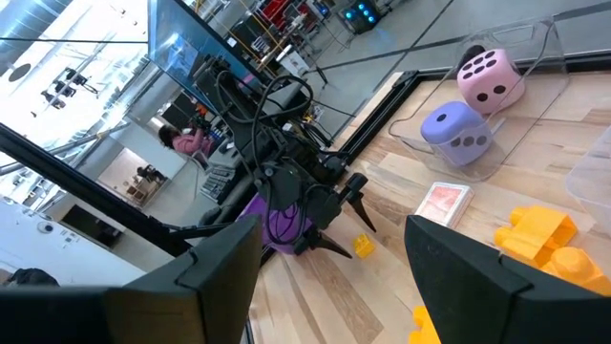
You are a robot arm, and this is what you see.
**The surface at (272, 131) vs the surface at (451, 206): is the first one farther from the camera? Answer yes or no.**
Yes.

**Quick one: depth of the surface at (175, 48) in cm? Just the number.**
115.7

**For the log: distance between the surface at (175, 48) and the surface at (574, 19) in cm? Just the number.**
224.7

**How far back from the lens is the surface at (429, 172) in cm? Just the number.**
58.0

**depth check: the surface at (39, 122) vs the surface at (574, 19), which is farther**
surface at (39, 122)

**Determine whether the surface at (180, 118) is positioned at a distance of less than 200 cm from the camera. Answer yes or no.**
No.

